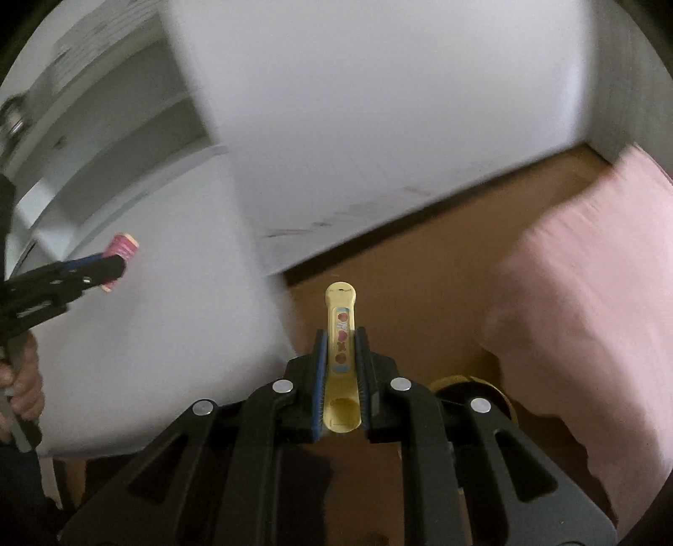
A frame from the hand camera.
How much distance separates the camera from the spot at pixel [409, 316]?
83.1 cm
how far apart the spot at pixel [247, 201] and the spot at pixel [409, 316]
62.6 cm
Depth to the spot at pixel [481, 220], please.
104.1 cm
Could you estimate how far the spot at pixel [467, 256] is from the camera?
93.5 cm
